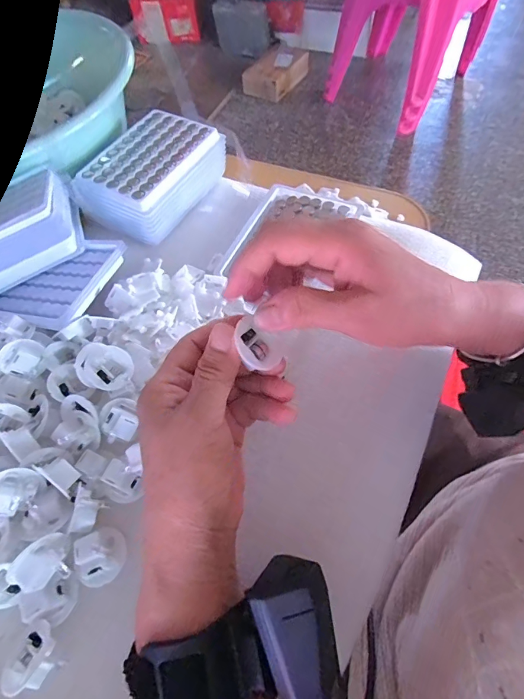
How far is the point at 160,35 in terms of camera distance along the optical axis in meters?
2.096

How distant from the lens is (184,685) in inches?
6.34

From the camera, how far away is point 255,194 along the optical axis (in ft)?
1.297

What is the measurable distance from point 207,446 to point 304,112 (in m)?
1.904

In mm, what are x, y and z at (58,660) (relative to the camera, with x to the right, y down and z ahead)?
(-114, 174, 214)

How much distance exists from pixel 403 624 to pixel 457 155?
5.484 feet

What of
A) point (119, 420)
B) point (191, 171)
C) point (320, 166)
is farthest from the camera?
point (320, 166)

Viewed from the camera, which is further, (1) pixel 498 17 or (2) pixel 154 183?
(1) pixel 498 17

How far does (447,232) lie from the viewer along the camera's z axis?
1.301 metres

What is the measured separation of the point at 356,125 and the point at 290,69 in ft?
1.380

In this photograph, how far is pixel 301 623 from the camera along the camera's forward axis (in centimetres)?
17.0

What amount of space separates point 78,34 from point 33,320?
371mm

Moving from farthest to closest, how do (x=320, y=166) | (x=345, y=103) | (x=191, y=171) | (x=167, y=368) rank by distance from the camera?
(x=345, y=103), (x=320, y=166), (x=191, y=171), (x=167, y=368)

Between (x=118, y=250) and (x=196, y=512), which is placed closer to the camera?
(x=196, y=512)

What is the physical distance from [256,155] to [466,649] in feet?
5.583

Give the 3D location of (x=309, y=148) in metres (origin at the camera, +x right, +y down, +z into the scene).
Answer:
(0.194, -0.828, 1.576)

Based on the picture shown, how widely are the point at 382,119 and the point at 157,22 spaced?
1.374 m

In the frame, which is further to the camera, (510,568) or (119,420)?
(119,420)

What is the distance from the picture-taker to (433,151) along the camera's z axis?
4.925ft

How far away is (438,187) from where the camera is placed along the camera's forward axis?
1.411 m

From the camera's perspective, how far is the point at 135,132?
0.383m

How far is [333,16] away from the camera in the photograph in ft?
6.116

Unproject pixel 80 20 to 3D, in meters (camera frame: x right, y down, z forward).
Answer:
(-0.206, -0.373, 0.434)
